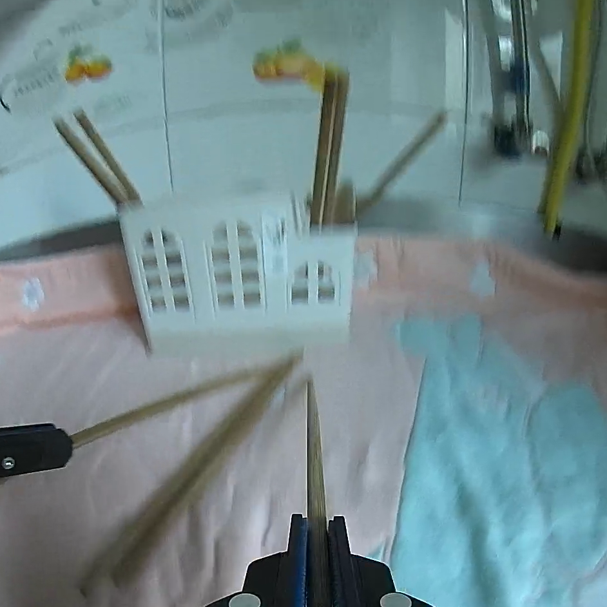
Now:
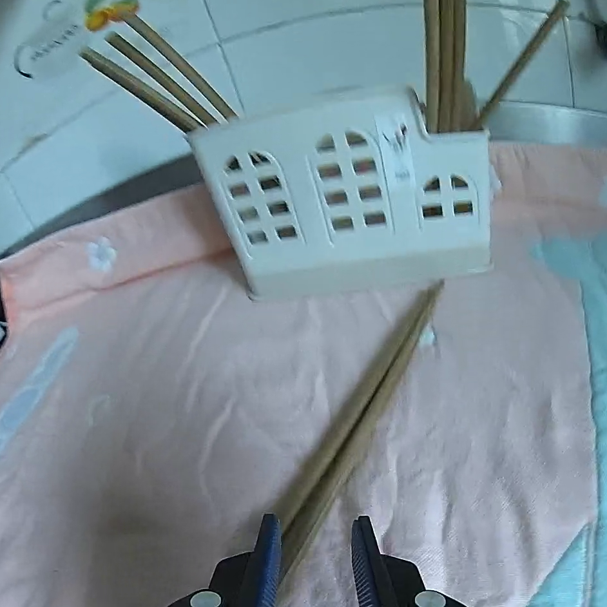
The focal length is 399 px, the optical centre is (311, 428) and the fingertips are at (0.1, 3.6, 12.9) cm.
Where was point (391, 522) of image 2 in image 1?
[221, 534]
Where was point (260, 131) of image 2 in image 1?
[171, 214]
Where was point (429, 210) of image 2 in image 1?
[297, 293]
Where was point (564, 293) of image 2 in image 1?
[407, 364]
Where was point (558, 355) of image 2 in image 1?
[385, 413]
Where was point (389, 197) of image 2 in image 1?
[265, 281]
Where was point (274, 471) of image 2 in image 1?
[141, 490]
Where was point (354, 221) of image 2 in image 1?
[235, 298]
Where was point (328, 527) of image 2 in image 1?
[176, 534]
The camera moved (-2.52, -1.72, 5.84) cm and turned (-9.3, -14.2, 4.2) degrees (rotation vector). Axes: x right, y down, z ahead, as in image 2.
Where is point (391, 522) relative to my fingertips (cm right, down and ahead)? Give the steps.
Same point in image 1: (221, 534)
Lens distortion: too large to triangulate
Estimated depth: about 16.1 cm
Right of the camera: about 3.3 cm
Down from the camera: about 4.0 cm
From the fingertips = (right, down, depth) - fingertips = (3.3, 4.0, 16.1) - (0.1, 3.6, 12.9) = (3.2, 0.4, 3.2) cm
Between the fingers? no
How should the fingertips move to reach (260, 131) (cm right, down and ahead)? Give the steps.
Same point in image 1: (171, 214)
Lens distortion: too large to triangulate
Estimated depth: about 19.1 cm
Right of the camera: about -3.1 cm
Down from the camera: about -18.0 cm
From the fingertips = (right, down, depth) - fingertips = (-3.1, -18.0, 19.1) - (0.1, 3.6, 12.9) = (-3.2, -21.6, 6.2) cm
Between the fingers? no
